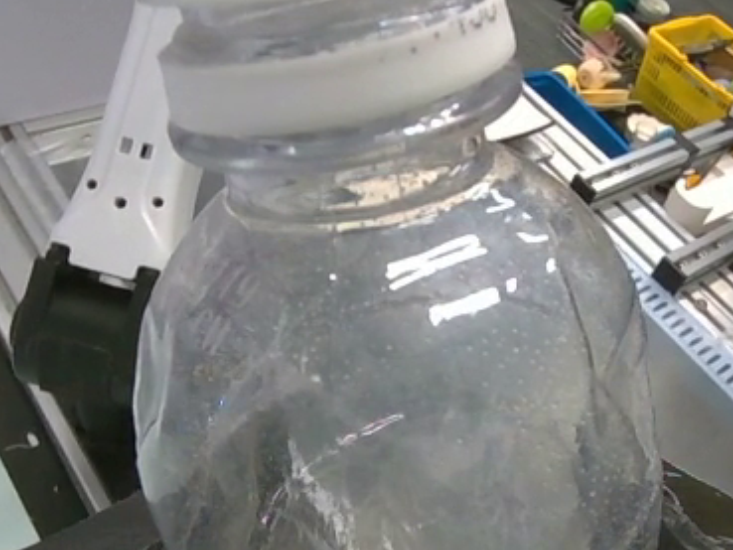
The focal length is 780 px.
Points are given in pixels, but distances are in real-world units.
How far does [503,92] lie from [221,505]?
0.159ft

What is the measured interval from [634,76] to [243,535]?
2.58 m

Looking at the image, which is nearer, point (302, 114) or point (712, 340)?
point (302, 114)

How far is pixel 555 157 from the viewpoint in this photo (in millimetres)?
800

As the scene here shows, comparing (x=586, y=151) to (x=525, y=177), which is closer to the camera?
(x=525, y=177)

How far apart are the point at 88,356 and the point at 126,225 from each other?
6.9 cm

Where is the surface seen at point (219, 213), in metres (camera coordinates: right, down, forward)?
(-0.015, -0.006, 0.084)

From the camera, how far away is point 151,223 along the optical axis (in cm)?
41.1

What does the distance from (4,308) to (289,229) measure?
0.56 m

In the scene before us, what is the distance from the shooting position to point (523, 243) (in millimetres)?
79

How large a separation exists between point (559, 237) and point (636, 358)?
0.062 ft

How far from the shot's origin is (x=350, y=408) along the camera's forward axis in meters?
0.07

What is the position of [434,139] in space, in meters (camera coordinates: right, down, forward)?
(0.006, -0.012, 0.072)

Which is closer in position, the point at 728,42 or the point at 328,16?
the point at 328,16

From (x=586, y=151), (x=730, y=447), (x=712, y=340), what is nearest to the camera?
(x=730, y=447)

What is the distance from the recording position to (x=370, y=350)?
2.87 inches

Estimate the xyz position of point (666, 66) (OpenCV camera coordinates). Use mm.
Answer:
(883, -613, 2253)

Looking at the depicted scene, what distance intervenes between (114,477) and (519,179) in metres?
0.47

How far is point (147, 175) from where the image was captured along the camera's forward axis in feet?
1.35

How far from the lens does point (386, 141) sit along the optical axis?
0.07 metres

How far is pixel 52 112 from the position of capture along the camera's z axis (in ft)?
2.35

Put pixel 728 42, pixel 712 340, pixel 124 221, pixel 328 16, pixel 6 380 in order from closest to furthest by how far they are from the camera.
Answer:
pixel 328 16 → pixel 124 221 → pixel 6 380 → pixel 712 340 → pixel 728 42

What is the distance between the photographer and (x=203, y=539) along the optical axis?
7.8cm
